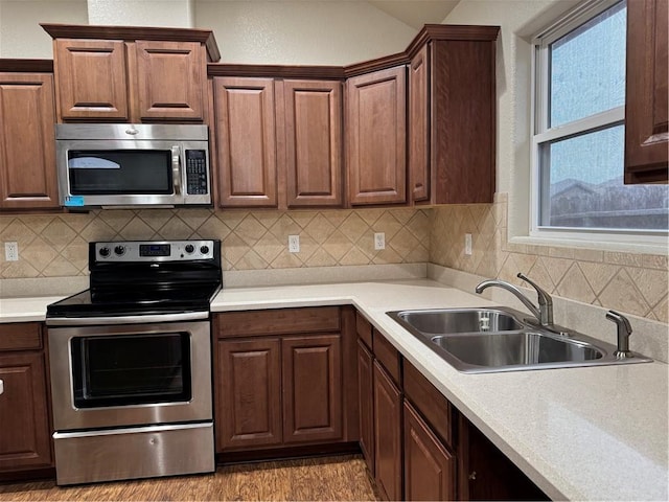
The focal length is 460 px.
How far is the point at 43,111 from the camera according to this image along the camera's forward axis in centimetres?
248

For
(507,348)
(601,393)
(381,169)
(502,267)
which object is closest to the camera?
(601,393)

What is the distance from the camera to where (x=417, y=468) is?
1479mm

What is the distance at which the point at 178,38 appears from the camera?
2.44 meters

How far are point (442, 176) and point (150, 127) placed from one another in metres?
1.52

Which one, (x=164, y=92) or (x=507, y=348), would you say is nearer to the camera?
(x=507, y=348)

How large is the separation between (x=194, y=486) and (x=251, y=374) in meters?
0.59

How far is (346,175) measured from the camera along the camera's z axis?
2.72m

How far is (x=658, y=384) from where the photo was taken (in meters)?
1.12

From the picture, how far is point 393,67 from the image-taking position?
98.3 inches

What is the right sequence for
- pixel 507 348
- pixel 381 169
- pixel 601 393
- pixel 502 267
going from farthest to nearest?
pixel 381 169 → pixel 502 267 → pixel 507 348 → pixel 601 393

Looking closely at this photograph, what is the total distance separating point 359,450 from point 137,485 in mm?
1142

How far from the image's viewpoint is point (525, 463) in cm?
82

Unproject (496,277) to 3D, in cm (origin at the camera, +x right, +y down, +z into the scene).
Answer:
(77, 13, 222)

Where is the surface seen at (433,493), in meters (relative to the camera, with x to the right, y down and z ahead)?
(0.28, 0.69, 1.33)

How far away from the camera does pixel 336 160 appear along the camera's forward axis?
107 inches

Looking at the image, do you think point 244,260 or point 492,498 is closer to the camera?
point 492,498

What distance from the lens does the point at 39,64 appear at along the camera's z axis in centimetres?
245

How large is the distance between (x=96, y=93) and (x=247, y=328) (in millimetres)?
1446

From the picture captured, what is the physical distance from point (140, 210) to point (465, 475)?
2.39m

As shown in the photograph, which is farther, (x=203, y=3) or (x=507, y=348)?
(x=203, y=3)

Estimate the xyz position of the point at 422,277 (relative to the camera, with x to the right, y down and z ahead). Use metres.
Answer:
(0.59, 0.18, 3.10)

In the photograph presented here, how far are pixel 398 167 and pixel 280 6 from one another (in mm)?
1327
